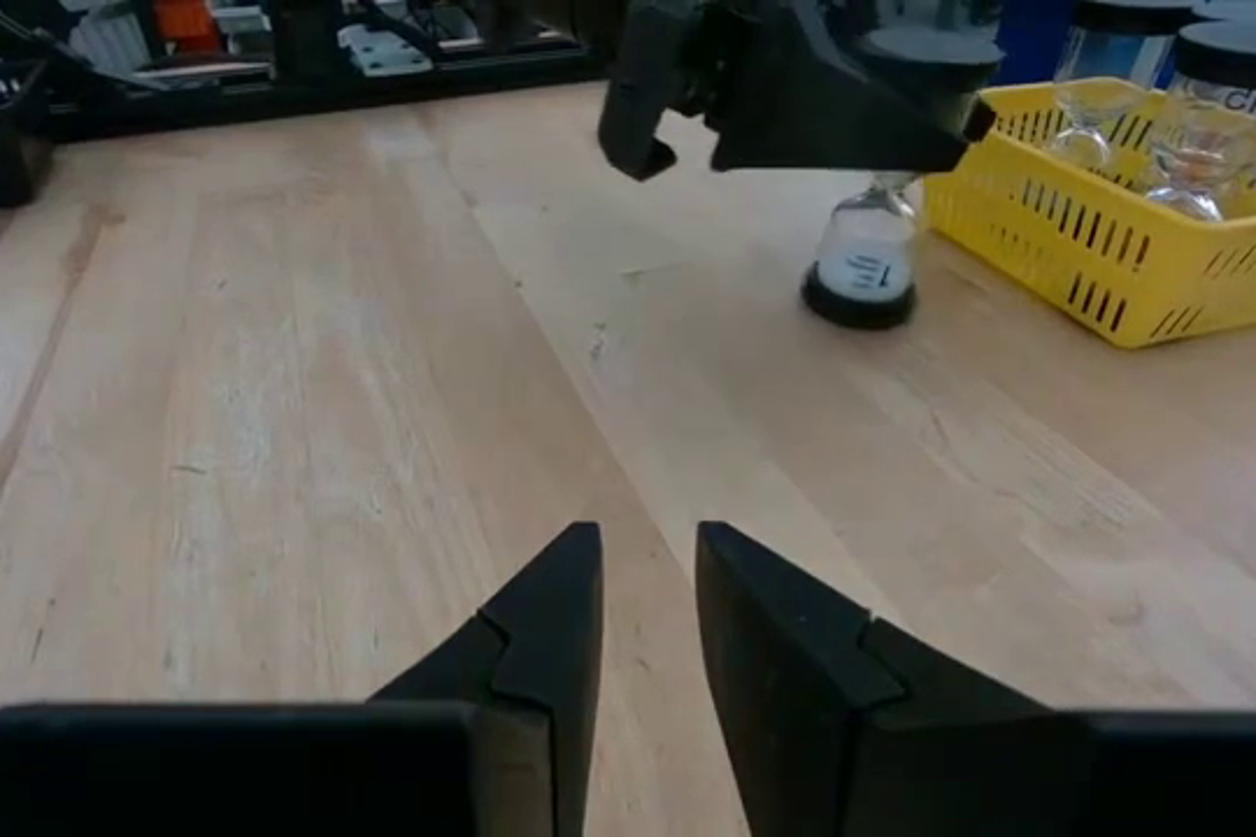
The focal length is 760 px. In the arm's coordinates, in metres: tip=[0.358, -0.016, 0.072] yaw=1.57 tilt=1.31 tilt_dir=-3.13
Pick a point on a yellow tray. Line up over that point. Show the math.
Yellow tray: pixel (1157, 277)
Going straight down, the gripper lands at: (651, 818)
Gap right in the image ≈ 0.188 m
Gap up in the image ≈ 0.162 m
Image right, in the arm's axes = (cos(yaw), sin(yaw)) = (cos(1.57), sin(1.57)) = (0.001, 1.000)
Image up, in the arm's axes = (-sin(yaw), cos(yaw)) = (-1.000, 0.001)
Move = gap right · image right + gap up · image up = 0.188 · (0.001, 1.000) + 0.162 · (-1.000, 0.001) = (-0.162, 0.188) m
New position = tip + move = (0.358, -0.016) + (-0.162, 0.188) = (0.196, 0.172) m
Distance to move = √((-0.162)² + 0.188²) = 0.248 m
Lined up before the move (within 0.02 m)? 0.248 ≥ 0.02, so no
